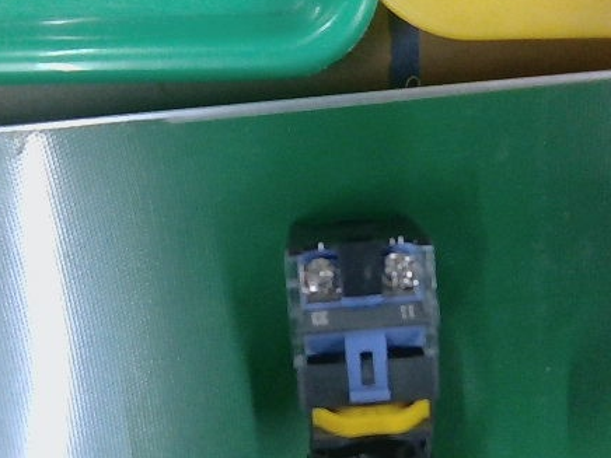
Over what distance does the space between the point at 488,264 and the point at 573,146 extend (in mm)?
36

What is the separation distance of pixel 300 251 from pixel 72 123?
64mm

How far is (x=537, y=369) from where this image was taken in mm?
168

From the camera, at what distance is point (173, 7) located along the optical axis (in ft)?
0.691

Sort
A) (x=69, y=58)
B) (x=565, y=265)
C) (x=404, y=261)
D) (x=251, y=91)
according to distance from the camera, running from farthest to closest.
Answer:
(x=251, y=91) > (x=69, y=58) > (x=565, y=265) > (x=404, y=261)

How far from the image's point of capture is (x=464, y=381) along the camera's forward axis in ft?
0.553

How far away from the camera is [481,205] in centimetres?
16.1

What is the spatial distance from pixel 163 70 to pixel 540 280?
12.0 cm

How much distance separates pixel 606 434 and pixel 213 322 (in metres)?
0.110

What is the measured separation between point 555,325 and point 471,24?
8.9 cm

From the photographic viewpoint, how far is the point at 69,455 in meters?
0.173

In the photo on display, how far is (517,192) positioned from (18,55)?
0.478 feet

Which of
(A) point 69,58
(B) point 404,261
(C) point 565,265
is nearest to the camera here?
(B) point 404,261

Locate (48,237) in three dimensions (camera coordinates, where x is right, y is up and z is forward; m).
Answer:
(-0.064, -0.002, 0.163)

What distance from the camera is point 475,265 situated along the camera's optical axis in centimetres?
16.3

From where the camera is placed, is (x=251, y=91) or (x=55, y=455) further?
(x=251, y=91)

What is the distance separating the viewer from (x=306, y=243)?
0.151 meters

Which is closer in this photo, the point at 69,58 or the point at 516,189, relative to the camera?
the point at 516,189

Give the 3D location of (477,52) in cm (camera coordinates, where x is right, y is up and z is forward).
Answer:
(5.7, 5.9, 21.6)

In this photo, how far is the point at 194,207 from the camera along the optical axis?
0.531 ft

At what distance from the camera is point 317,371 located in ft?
0.469

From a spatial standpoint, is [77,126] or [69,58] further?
[69,58]

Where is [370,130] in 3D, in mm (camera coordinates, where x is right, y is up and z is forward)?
(16, 24, 158)
